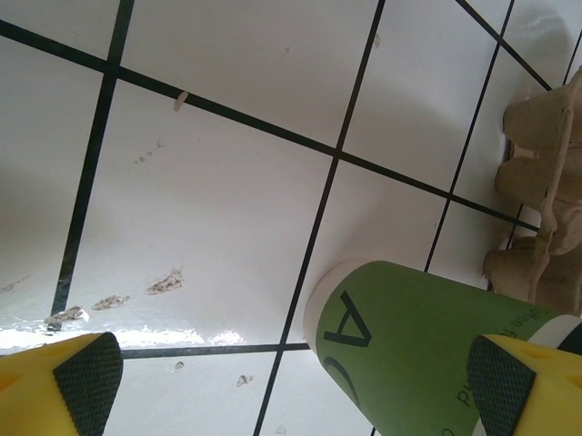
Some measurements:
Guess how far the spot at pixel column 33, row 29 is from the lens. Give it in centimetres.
That's 10.1 cm.

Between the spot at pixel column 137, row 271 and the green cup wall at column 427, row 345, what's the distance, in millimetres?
Straight line: 108 mm.

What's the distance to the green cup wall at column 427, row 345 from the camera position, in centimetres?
12.6 cm, roughly.

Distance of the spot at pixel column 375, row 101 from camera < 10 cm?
no

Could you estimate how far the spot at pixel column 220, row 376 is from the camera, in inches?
It's 6.5 in away.

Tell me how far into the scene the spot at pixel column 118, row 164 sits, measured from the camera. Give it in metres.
It's roughly 0.121 m from the lens.

